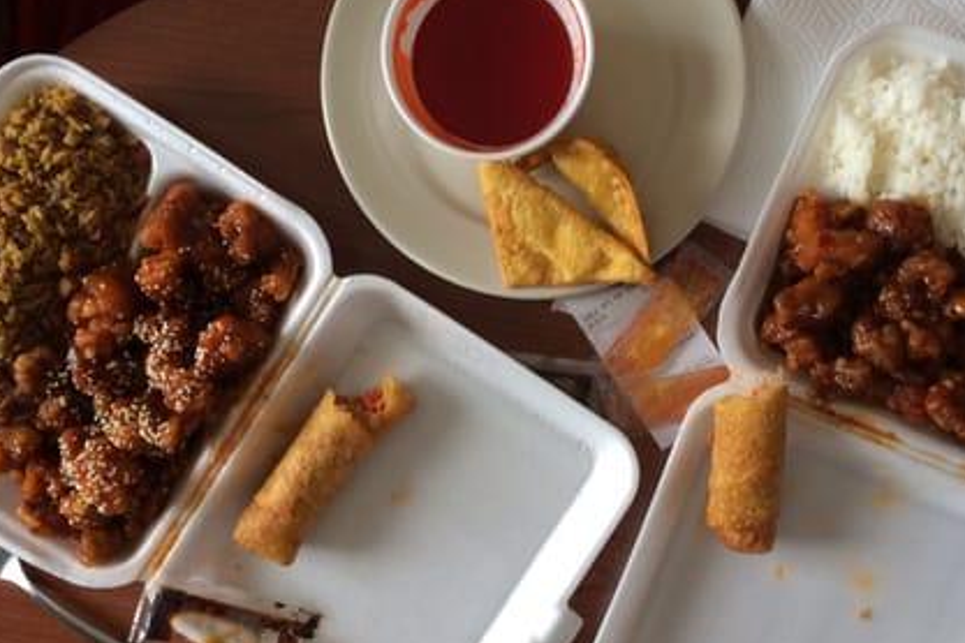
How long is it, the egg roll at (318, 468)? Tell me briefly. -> About 4.1in.
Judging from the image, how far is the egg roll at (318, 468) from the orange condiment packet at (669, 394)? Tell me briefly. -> Straight line: 6.6in.
